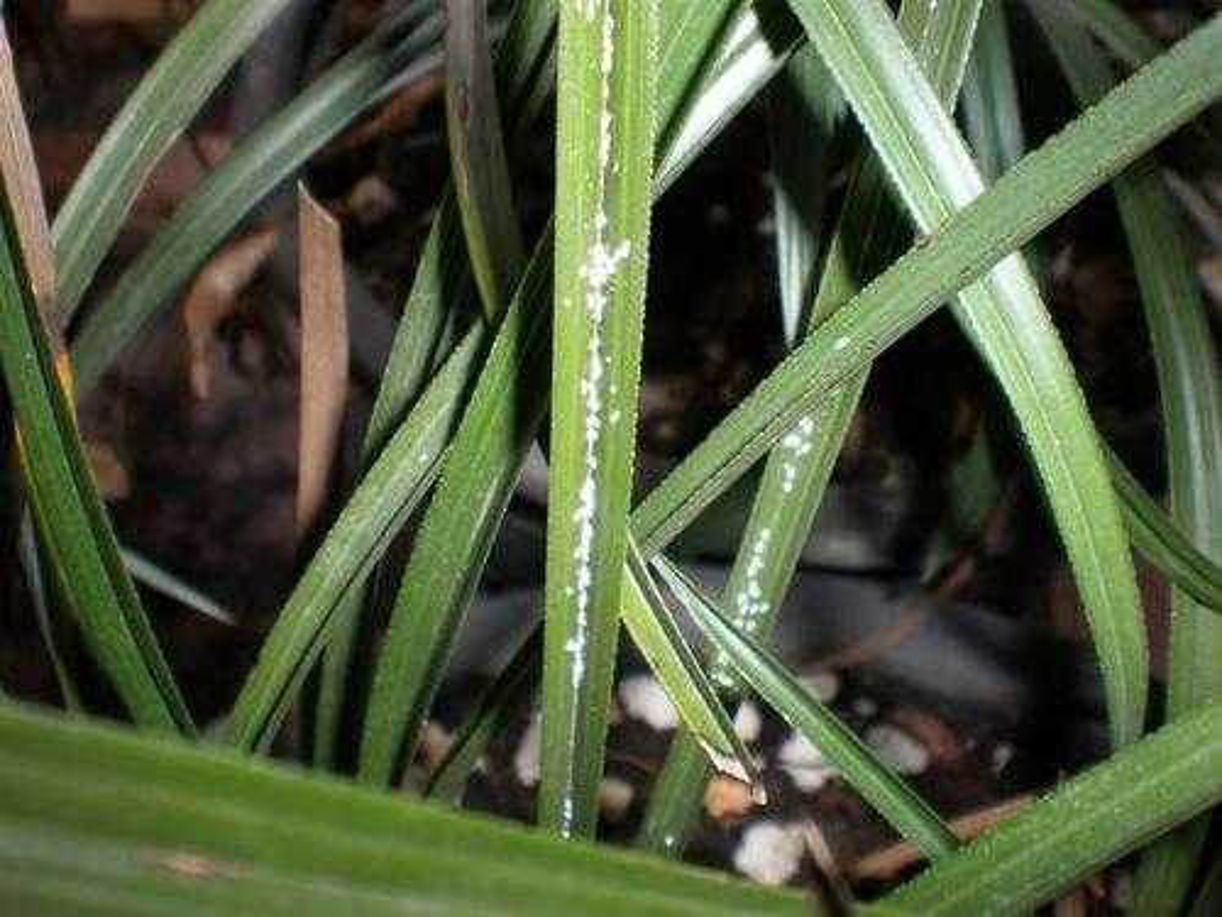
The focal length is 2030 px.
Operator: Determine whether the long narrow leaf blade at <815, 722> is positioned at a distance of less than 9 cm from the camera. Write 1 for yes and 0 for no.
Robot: 0
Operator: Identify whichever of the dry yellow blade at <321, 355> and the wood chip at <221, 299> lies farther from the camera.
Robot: The wood chip is the farther one.
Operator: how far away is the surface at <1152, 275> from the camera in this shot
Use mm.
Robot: Somewhere near 190 mm.
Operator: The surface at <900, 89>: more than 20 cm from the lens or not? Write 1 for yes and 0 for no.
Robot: 0
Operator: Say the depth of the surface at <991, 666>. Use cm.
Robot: Roughly 26 cm from the viewpoint.
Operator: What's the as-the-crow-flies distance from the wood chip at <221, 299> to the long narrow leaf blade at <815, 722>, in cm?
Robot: Somewhere around 12 cm.
